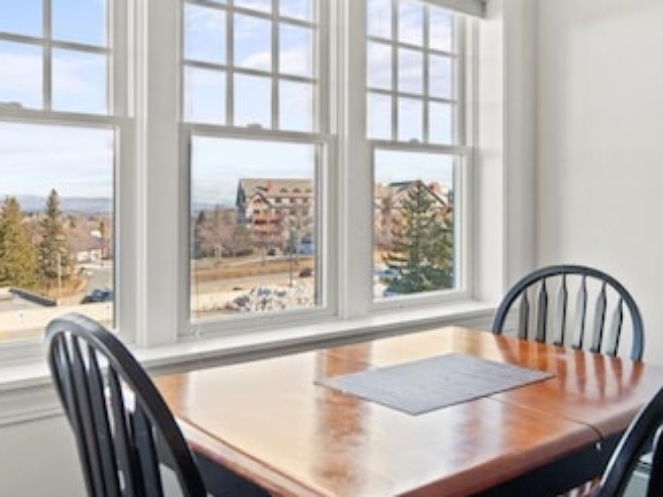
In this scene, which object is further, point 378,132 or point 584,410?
point 378,132

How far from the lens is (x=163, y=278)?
234 centimetres

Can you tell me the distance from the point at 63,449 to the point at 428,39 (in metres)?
2.16

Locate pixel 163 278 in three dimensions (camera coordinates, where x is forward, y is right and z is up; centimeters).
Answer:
(234, -51, -9)

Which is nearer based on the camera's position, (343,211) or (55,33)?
(55,33)

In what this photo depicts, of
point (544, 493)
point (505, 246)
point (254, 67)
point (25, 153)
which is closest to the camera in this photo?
point (544, 493)

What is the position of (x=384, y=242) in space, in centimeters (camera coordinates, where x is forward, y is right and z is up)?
(304, 23, 3)

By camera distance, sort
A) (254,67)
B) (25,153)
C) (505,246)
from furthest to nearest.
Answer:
1. (505,246)
2. (254,67)
3. (25,153)

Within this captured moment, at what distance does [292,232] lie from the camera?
2.76 meters

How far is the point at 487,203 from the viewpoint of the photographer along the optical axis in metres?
3.29

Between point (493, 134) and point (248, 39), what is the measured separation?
124cm

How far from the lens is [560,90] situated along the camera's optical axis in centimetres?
321

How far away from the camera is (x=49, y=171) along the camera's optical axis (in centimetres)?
221

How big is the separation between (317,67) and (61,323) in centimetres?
169

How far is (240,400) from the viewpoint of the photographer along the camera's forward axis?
1.66 meters

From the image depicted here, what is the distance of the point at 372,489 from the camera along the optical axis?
113 cm

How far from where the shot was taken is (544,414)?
4.88 feet

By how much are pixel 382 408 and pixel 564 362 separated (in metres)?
0.68

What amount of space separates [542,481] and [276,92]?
1.74 meters

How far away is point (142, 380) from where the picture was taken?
1179 mm

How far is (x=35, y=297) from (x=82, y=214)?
27cm

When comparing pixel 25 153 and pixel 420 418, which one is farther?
pixel 25 153

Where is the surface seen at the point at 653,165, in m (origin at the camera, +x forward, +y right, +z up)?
(2.85, 1.32, 0.34)
